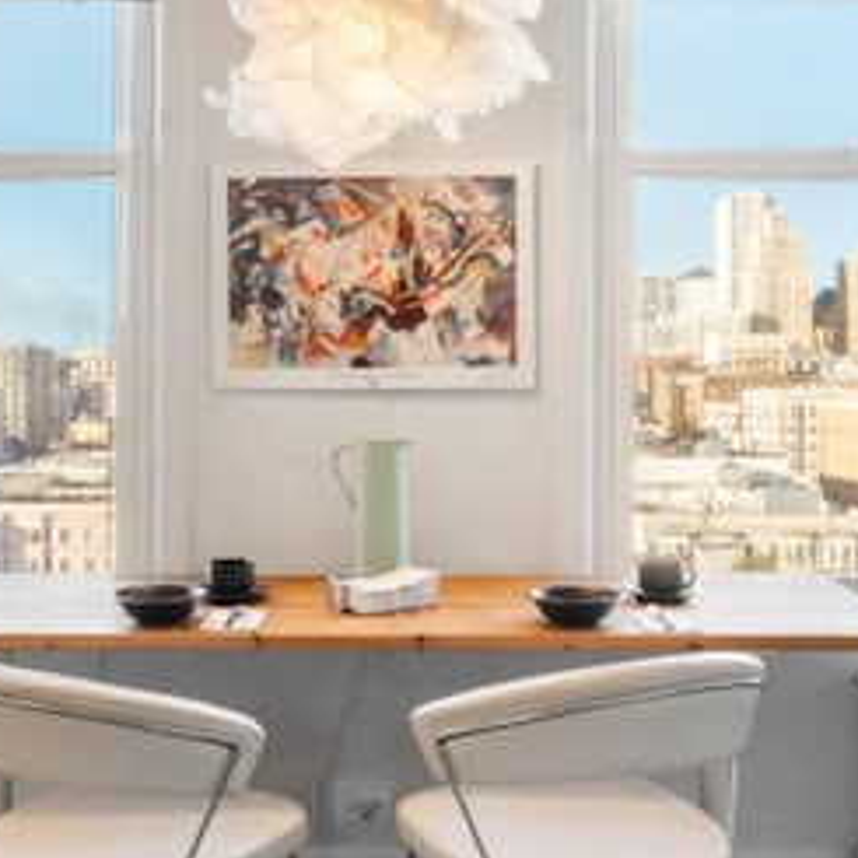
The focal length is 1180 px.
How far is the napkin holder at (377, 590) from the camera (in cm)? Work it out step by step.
Opposite edges: (329, 598), (441, 584)
Physical size ≈ 22.9 cm
Size in the image = √((441 - 329)² + (598 - 584)²) = 113 px
Distance = focal length · physical size / size in the image = 1180 · 22.9 / 113 = 239.1 cm
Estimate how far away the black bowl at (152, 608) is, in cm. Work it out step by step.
Opposite edges: (116, 602), (198, 600)
Physical size ≈ 15.7 cm
Size in the image = √((198 - 116)² + (602 - 600)²) = 82 px
Distance = focal length · physical size / size in the image = 1180 · 15.7 / 82 = 225.9 cm
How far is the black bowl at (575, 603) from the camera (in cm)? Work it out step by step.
Opposite edges: (529, 597), (619, 597)
Physical size ≈ 17.2 cm
Size in the image = 619 - 529 = 90 px
Distance = focal length · physical size / size in the image = 1180 · 17.2 / 90 = 225.5 cm
